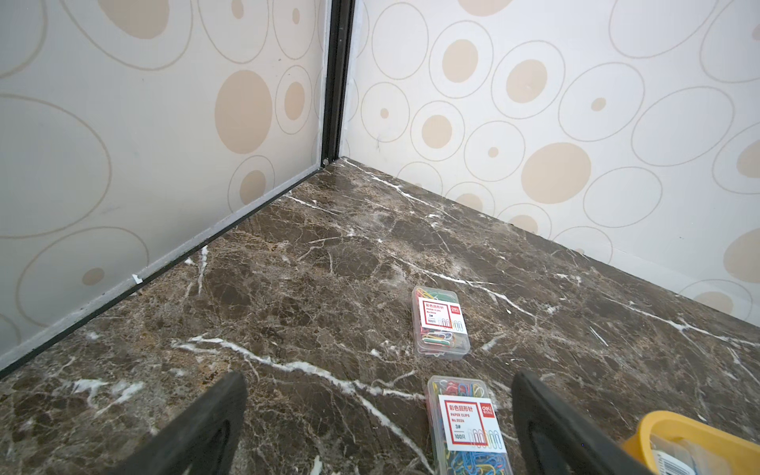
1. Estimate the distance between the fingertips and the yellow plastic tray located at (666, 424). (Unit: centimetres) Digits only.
25.4
